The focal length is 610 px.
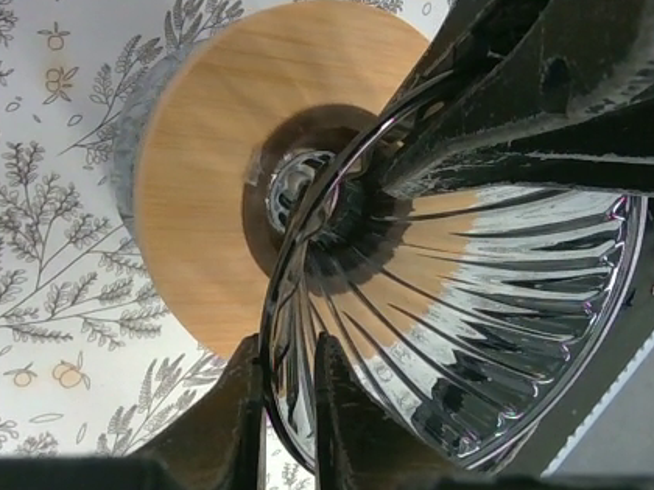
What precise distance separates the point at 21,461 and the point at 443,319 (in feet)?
0.589

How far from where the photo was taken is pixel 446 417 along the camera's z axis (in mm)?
187

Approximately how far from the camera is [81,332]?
271mm

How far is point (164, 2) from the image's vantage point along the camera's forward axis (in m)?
0.257

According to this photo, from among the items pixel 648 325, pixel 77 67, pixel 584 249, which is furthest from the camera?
pixel 648 325

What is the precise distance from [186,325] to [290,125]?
0.067 m

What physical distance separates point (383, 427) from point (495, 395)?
0.113 meters

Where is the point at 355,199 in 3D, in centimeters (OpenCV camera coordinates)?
(0.9, -1.5, 20.5)

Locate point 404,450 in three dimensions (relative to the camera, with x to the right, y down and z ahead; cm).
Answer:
(1.0, 2.7, 8.0)

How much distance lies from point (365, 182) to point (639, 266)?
0.325 meters

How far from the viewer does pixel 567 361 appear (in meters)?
0.196

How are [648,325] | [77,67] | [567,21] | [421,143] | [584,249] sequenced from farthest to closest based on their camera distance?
[648,325]
[77,67]
[584,249]
[421,143]
[567,21]

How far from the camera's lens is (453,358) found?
7.82 inches

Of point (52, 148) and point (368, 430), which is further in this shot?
point (52, 148)

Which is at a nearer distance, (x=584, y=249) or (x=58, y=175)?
(x=584, y=249)

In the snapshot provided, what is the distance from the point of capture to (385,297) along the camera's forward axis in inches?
8.00

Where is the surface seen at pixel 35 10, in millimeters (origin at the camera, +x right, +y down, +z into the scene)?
(-113, -91, 234)

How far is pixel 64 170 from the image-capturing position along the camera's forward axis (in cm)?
25.2

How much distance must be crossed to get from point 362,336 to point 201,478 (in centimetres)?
13.3

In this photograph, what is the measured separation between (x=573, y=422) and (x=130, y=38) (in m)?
0.402

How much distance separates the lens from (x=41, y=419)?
271mm

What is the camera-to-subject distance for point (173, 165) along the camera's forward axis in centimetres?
16.6

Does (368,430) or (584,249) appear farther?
(584,249)
